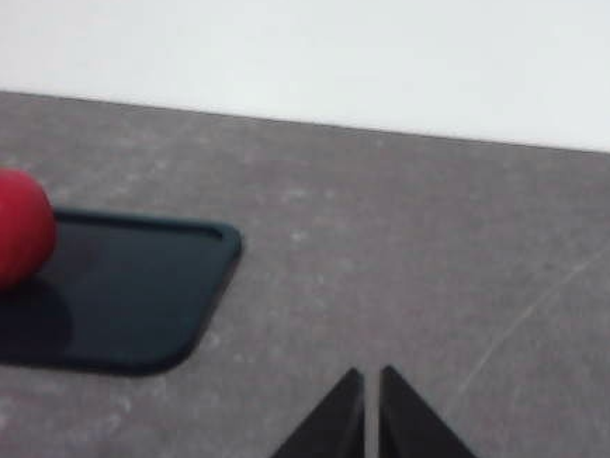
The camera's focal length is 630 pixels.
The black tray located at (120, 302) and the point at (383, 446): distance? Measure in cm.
about 30.2 cm
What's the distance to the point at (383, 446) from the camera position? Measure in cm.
about 10.6 cm
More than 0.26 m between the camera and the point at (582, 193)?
yes
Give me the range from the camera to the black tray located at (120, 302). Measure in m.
about 0.384 m
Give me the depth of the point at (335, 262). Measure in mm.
about 447 mm
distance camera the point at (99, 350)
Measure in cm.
about 34.2 cm
